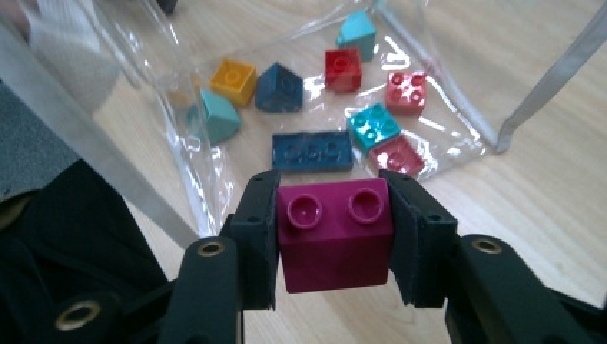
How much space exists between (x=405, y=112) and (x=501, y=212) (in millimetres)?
106

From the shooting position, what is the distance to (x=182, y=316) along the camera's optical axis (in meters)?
0.052

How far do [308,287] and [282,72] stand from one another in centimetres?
20.9

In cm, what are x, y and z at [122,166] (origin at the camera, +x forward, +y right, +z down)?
(11.5, -6.7, -0.2)

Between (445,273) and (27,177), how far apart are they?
4.362 feet

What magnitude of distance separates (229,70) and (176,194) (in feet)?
0.382

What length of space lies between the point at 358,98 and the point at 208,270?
24.3cm

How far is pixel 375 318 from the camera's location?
0.204 metres

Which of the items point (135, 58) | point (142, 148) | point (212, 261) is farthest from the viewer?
point (135, 58)

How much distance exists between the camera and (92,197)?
33.6 centimetres

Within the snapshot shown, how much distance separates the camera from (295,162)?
24.8 cm

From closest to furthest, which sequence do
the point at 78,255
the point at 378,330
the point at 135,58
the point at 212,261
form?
the point at 212,261, the point at 378,330, the point at 78,255, the point at 135,58

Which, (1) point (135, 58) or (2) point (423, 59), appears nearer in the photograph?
(2) point (423, 59)

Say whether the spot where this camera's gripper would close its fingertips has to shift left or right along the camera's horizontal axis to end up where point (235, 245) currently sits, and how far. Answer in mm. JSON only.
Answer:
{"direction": "left", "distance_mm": 25}

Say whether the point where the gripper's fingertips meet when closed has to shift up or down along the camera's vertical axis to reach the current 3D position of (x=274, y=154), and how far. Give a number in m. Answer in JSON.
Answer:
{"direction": "up", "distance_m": 0.021}

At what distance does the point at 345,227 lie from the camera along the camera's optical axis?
0.088 meters

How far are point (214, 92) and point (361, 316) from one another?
0.216m

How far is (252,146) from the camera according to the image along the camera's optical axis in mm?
266

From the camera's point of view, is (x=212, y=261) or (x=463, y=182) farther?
(x=463, y=182)

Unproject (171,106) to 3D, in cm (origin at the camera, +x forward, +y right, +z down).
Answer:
(29.0, -12.3, -6.1)

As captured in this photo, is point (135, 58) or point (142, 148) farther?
point (135, 58)

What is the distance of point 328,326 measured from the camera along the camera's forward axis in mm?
205

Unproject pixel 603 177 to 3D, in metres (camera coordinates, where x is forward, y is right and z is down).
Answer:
(0.234, 0.227, 0.004)

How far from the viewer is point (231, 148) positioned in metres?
0.267

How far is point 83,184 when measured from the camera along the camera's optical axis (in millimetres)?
347

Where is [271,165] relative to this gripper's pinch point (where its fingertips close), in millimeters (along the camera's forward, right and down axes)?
(134, -34, -12)

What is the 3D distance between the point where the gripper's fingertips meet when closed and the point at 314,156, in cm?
13.5
